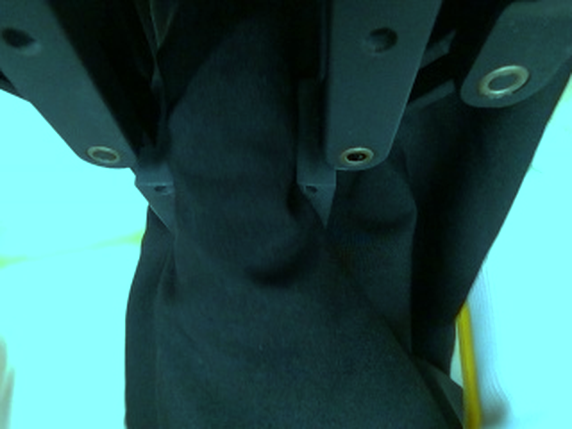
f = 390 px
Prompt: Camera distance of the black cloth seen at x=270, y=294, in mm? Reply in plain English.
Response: I'd say 83 mm.

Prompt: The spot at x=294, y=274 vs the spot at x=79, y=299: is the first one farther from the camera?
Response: no

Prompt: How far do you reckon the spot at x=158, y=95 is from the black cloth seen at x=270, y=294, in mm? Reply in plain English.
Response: Estimated: 49 mm.

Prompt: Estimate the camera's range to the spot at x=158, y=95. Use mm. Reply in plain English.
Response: It's 82 mm away.

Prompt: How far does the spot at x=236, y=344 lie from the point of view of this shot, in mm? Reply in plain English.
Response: About 84 mm.

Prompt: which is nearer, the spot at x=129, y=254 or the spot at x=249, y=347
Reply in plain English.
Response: The spot at x=249, y=347 is closest.

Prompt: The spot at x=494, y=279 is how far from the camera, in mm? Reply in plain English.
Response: About 147 mm from the camera.

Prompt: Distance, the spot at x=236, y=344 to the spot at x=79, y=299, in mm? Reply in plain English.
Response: About 114 mm.

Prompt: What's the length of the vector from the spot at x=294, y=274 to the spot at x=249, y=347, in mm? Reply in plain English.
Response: Roughly 19 mm in a straight line.

